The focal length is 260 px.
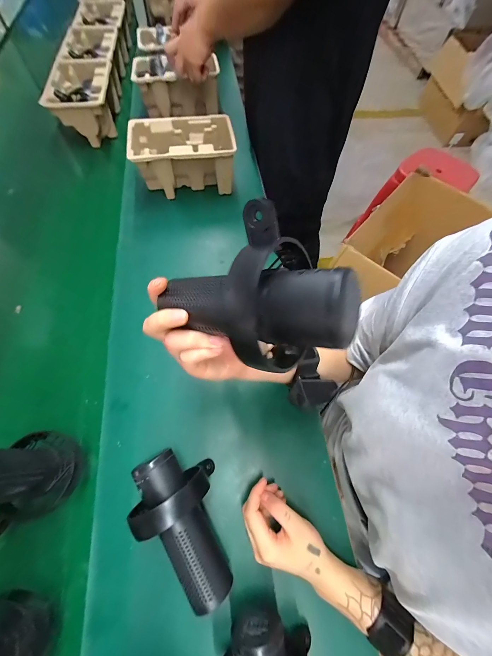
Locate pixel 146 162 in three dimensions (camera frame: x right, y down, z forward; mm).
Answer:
(-204, -339, 534)

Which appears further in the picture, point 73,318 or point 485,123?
point 485,123

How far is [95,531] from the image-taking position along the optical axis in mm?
354

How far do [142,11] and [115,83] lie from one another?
44.9 cm

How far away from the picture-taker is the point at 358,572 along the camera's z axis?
31.6cm

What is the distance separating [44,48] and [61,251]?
1173mm

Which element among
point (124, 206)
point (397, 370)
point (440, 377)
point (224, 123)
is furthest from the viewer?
point (124, 206)

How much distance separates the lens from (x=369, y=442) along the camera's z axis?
10.28 inches

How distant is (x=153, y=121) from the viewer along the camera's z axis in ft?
1.855

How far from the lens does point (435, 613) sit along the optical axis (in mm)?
193

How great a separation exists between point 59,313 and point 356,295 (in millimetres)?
932

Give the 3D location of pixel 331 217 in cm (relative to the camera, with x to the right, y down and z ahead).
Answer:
(49.5, -64.3, 151.9)

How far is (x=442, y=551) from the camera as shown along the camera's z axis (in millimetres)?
193

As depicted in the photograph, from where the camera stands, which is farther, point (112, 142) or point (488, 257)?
point (112, 142)

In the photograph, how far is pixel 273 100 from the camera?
57.7cm

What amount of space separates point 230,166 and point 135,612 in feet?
2.515

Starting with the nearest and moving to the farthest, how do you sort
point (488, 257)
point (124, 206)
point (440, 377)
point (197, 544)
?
point (488, 257) < point (440, 377) < point (197, 544) < point (124, 206)

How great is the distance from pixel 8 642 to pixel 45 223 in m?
0.829

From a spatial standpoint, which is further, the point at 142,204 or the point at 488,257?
the point at 142,204

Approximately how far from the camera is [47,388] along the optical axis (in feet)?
2.619

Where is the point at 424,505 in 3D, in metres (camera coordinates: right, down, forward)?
(0.145, 0.144, 0.212)

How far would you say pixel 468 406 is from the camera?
190 mm

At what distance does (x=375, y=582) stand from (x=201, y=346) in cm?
35.2
